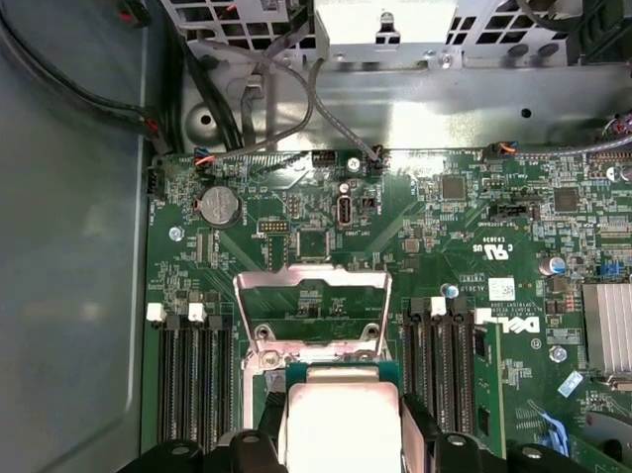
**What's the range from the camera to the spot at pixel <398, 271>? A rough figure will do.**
202 millimeters

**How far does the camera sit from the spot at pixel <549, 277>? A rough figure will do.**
199 millimeters

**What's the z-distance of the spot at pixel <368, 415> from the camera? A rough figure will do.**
140 millimeters

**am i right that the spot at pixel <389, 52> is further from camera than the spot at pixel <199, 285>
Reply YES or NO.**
NO

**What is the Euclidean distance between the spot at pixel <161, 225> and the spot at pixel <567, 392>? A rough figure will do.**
224 millimeters

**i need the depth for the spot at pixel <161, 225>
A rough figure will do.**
209 millimeters

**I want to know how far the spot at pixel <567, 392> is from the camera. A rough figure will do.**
193 millimeters

